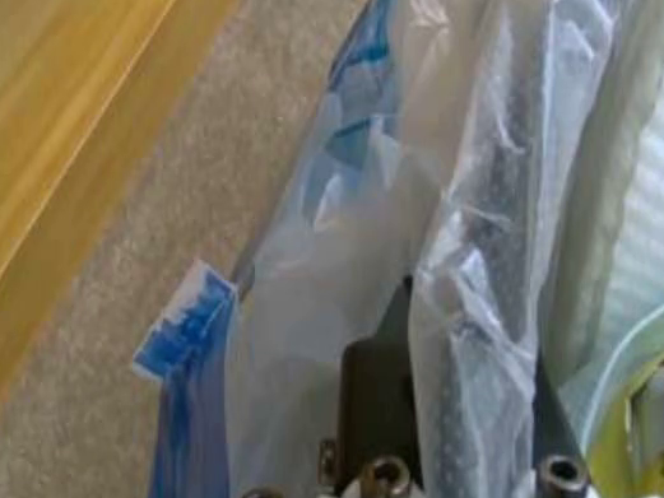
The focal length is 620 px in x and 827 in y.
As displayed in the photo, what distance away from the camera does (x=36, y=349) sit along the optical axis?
469 millimetres

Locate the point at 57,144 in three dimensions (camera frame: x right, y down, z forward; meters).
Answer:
(-0.181, -0.051, 0.433)

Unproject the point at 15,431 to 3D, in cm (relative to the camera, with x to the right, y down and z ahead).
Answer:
(-22.3, 9.7, 44.5)

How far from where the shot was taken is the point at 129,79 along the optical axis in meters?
0.47

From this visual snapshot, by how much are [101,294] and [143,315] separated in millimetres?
34

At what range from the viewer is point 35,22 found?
1.528 feet

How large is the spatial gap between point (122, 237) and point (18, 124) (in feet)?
0.35

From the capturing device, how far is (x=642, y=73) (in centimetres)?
13.8

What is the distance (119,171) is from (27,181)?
3.66 inches

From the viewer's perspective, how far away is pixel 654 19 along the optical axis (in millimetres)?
138

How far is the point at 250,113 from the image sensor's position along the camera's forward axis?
1.922 feet

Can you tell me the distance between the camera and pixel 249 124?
58.1 centimetres

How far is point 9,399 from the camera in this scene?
0.45 metres

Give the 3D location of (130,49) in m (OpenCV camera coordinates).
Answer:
(-0.144, -0.107, 0.473)

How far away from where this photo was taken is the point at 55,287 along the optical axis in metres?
0.47
